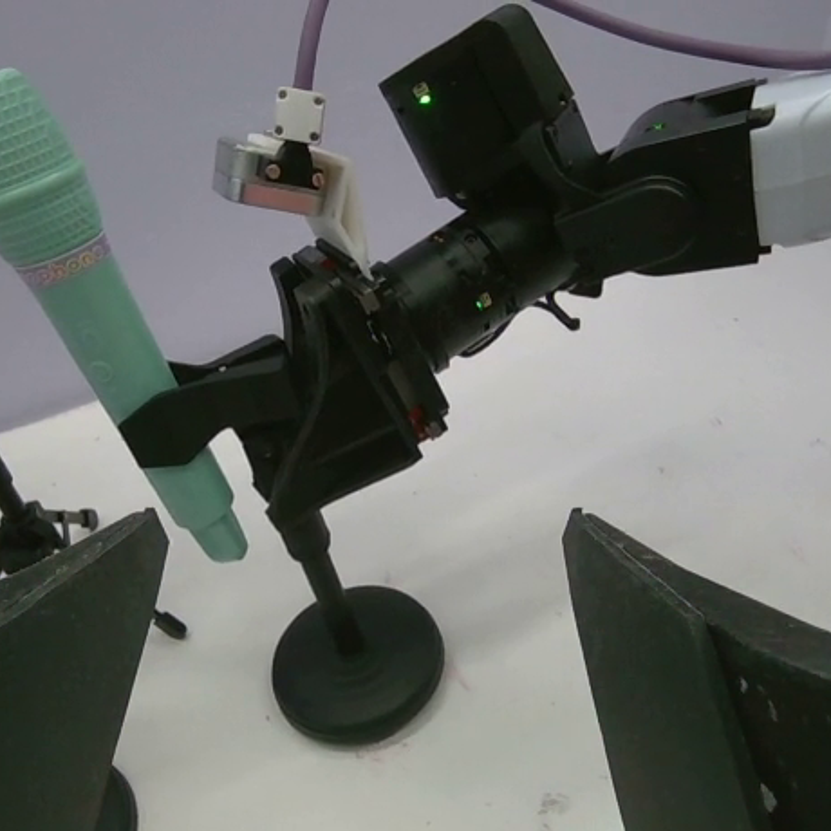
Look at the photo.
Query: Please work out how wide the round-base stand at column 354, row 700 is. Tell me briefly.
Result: 10.7 cm or so.
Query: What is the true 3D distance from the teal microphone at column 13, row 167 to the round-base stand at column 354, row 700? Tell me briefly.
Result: Just about 32.6 cm.
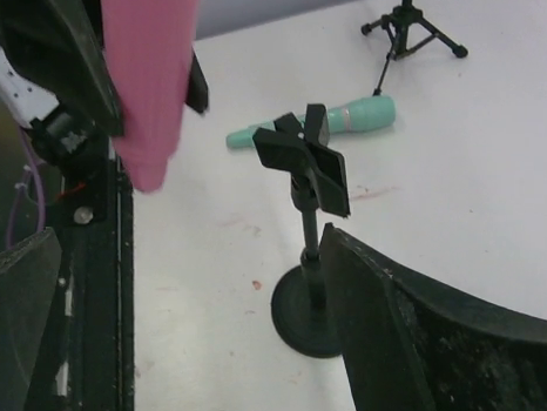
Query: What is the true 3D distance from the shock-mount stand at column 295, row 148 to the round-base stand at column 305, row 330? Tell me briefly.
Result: Just about 30.4 cm.
